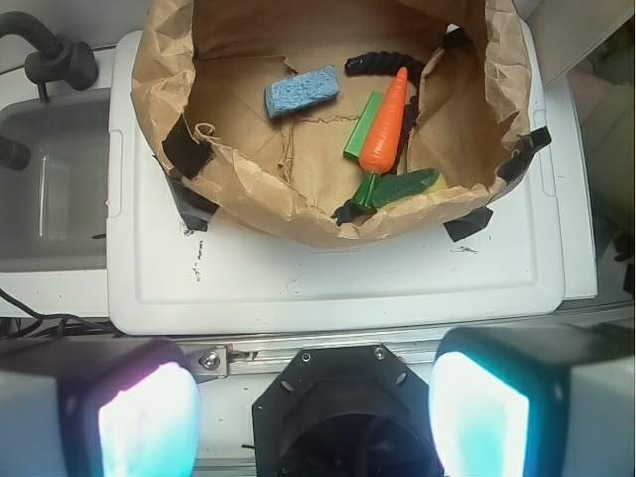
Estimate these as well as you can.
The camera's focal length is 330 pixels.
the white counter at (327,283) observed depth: 29 centimeters
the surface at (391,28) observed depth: 29 centimeters
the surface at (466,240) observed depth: 29 centimeters
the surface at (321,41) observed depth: 30 centimeters
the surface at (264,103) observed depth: 30 centimeters
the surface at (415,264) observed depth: 29 centimeters
